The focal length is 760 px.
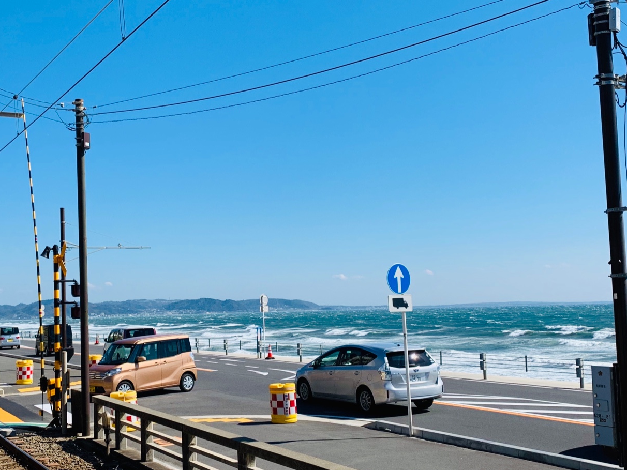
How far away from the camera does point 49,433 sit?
15.3 meters

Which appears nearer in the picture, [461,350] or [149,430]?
[149,430]

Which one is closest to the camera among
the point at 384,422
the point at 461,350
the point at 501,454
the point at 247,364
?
the point at 501,454

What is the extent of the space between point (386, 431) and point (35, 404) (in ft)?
38.1

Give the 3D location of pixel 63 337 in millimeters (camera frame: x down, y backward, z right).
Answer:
(2190, -15698, -5300)

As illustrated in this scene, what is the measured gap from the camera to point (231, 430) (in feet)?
49.8

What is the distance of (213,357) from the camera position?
4138cm

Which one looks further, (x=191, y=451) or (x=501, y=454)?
(x=501, y=454)

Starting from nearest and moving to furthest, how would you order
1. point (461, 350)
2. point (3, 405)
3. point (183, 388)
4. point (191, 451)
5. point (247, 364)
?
point (191, 451), point (3, 405), point (183, 388), point (247, 364), point (461, 350)

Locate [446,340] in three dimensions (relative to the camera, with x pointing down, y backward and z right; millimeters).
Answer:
(10563, -76658, 13113)

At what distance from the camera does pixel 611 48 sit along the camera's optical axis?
10.6 metres

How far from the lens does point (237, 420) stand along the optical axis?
17.0 m

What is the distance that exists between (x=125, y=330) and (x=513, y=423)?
29.3 m

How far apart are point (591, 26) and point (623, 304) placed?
12.4ft

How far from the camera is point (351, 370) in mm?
18428

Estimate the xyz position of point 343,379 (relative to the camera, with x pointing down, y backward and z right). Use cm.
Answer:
(352, -1859, 72)

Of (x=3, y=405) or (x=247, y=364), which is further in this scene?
(x=247, y=364)

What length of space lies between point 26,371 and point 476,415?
56.3ft

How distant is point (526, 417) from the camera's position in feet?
55.9

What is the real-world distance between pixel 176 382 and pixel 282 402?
841 cm

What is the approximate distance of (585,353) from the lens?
57.0 meters

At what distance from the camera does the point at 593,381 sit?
1147cm

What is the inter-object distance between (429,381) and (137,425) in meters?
6.84
